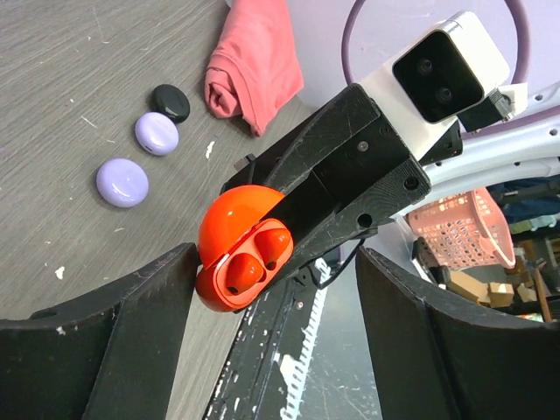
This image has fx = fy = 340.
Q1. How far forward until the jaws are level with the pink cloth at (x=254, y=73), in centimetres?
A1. That'd be 39 centimetres.

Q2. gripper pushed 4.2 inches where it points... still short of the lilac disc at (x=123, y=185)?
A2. Yes.

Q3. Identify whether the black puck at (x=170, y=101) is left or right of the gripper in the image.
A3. It's left for the black puck at (x=170, y=101).

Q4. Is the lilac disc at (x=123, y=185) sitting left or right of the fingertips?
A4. Looks like left.

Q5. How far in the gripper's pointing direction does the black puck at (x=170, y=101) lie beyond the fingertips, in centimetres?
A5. 28 centimetres forward.

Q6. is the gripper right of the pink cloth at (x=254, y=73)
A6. Yes.

